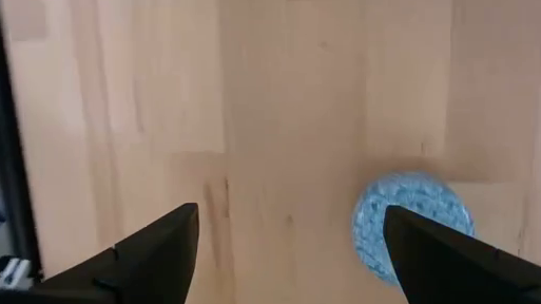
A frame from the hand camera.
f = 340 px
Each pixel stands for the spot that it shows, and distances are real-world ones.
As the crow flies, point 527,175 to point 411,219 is 16 cm.
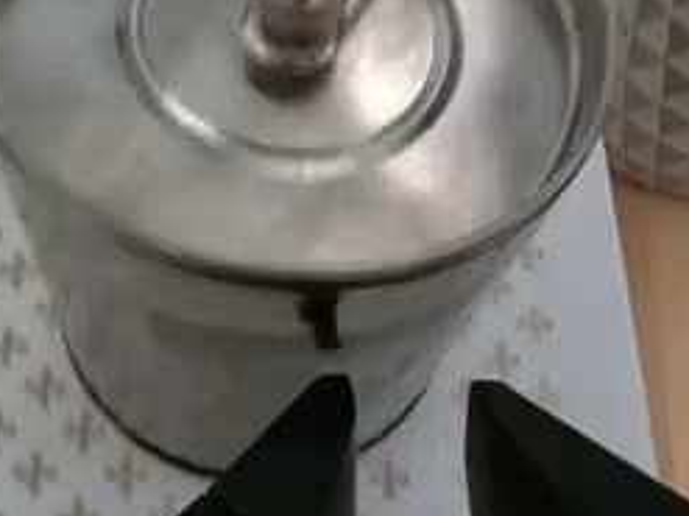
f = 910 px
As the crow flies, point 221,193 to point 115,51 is 2 cm.
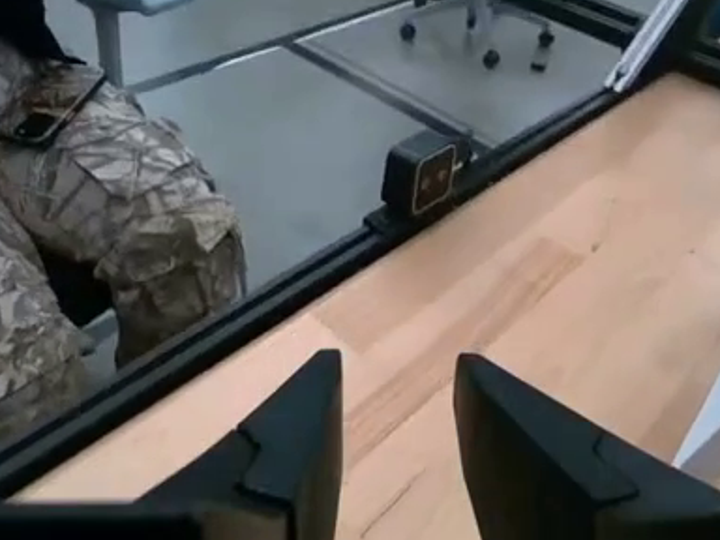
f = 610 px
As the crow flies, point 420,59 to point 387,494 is 249 cm.
